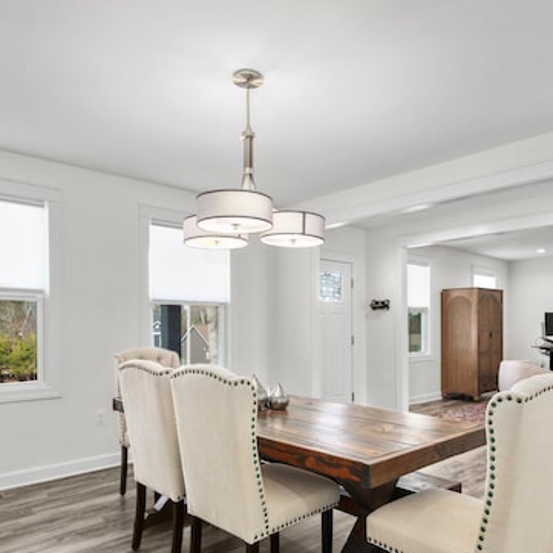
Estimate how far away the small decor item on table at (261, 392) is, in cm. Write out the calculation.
Endpoints: (256, 375), (264, 410)
Real size ≈ 21.4 cm
Size in pixels = √((264 - 256)² + (410 - 375)²) = 36 px
Focal length ≈ 490 px
Depth = focal length · real size / size in pixels = 490 · 21.4 / 36 = 291.3 cm
